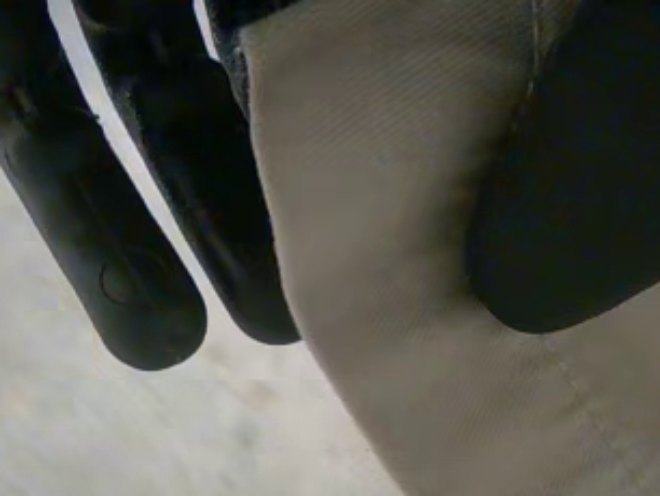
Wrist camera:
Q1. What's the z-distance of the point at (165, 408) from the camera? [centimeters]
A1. 69.7 cm.

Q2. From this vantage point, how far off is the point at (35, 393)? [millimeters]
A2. 741 mm.

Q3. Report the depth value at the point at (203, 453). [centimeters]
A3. 66.2 cm.

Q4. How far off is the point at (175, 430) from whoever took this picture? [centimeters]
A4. 68.1 cm.

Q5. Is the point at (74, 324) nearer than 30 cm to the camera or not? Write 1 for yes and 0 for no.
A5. 0

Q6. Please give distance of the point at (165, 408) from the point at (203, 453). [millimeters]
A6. 59 mm.

